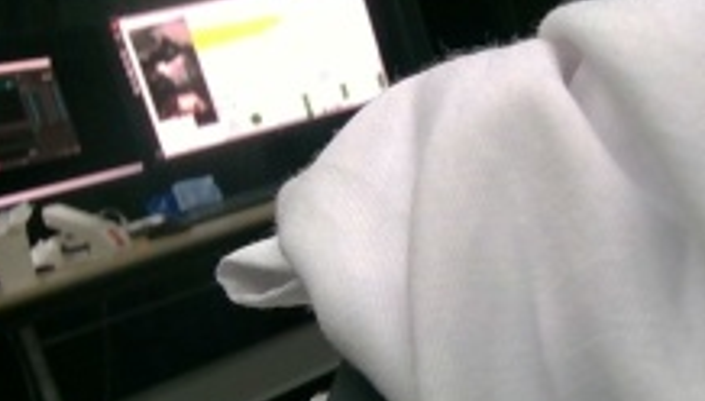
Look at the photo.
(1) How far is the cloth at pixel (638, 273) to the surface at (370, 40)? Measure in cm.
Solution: about 179.9 cm
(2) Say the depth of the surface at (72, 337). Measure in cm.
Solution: about 167.5 cm
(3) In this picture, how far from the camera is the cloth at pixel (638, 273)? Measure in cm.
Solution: about 5.9 cm
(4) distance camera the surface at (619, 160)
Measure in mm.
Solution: about 65 mm
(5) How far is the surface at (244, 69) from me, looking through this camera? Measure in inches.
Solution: about 68.2 in
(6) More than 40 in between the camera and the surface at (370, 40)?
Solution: yes
